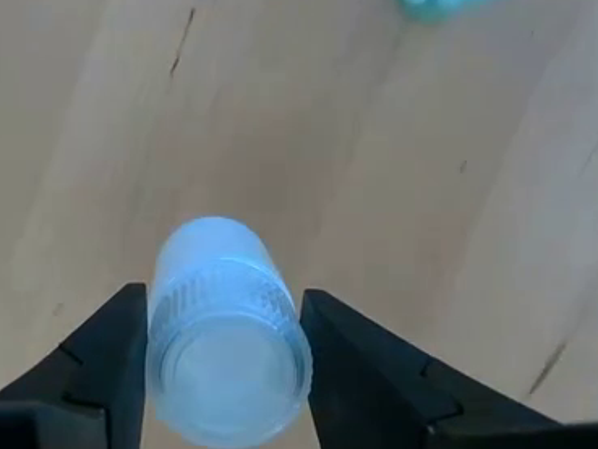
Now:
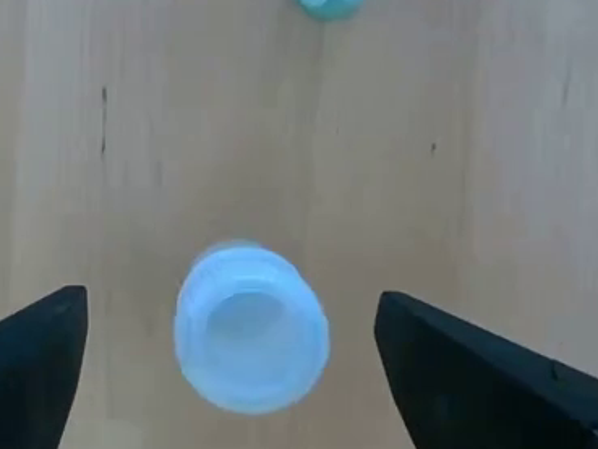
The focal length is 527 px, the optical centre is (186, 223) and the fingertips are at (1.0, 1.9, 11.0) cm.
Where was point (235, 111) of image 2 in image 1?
[305, 75]
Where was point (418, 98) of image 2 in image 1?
[468, 119]
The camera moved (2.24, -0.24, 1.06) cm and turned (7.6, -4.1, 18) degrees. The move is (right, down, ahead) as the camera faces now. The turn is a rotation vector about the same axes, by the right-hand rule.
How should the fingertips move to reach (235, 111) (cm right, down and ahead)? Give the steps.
Match in image 1: (305, 75)
Lens distortion: small
Without the rotation = (305, 75) rotated by (-7.6, 4.1, -18) degrees = (300, 111)
Disparity in x = 300 - 235 = 65 px
Pixels from centre = 300 - 186 = 114 px
Depth = (focal length * move right - pixels from centre * move ahead) / disparity = (527 * 2.24 - 114 * 1.06) / 65 = (1180.48 - 120.84) / 65 = 1059.64 / 65 = 16.3 cm
Right of the camera = (x - centre x) * depth / focal length = (235 - 186) * 16.3 / 527 = 1.5 cm
Down from the camera = (y - centre y) * depth / focal length = (111 - 223) * 16.3 / 527 = -3.5 cm
Offset = (right, down, depth) - fingertips = (1.5, -3.5, 16.3) - (1.0, 1.9, 11.0) = (0.5, -5.4, 5.3) cm
Would closing now pinch that exact spot? no
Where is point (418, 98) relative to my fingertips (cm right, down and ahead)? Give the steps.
Match in image 1: (468, 119)
Lens distortion: small
Without the rotation = (468, 119) rotated by (-7.6, 4.1, -18) degrees = (473, 98)
Disparity in x = 473 - 418 = 55 px
Pixels from centre = 473 - 186 = 287 px
Depth = (focal length * move right - pixels from centre * move ahead) / disparity = (527 * 2.24 - 287 * 1.06) / 55 = (1180.48 - 304.22) / 55 = 876.26 / 55 = 15.9 cm
Right of the camera = (x - centre x) * depth / focal length = (418 - 186) * 15.9 / 527 = 7.0 cm
Down from the camera = (y - centre y) * depth / focal length = (98 - 223) * 15.9 / 527 = -3.8 cm
Offset = (right, down, depth) - fingertips = (7.0, -3.8, 15.9) - (1.0, 1.9, 11.0) = (6.0, -5.7, 4.9) cm
Would closing now pinch that exact spot? no
